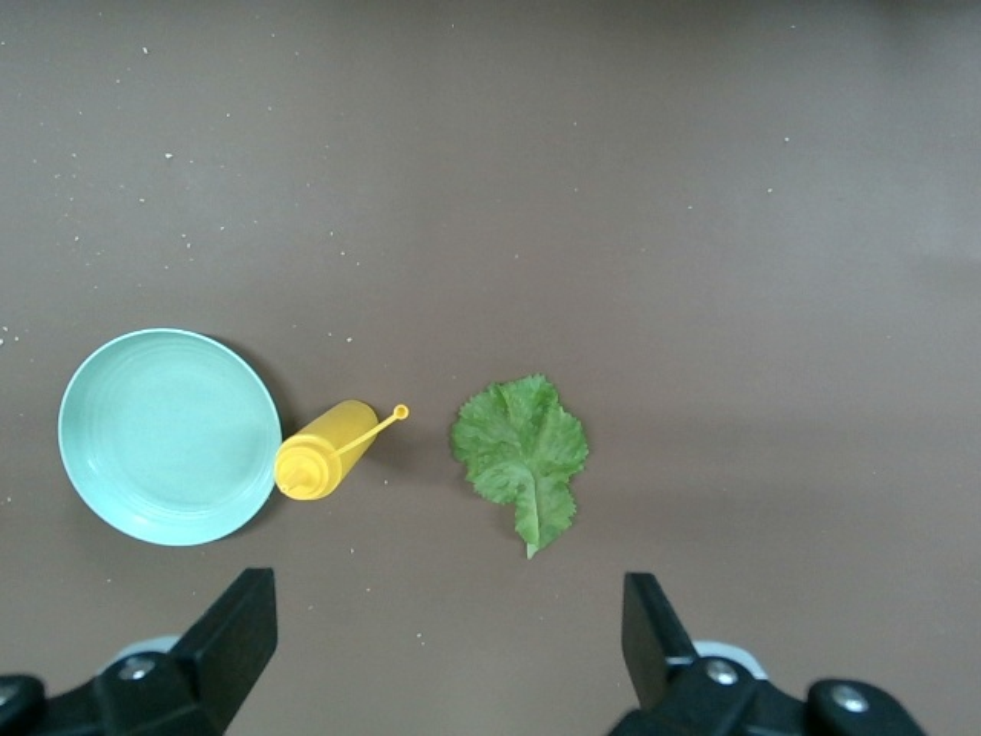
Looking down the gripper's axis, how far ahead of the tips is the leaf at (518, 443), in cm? 37.5 cm
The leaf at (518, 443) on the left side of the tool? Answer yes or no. no
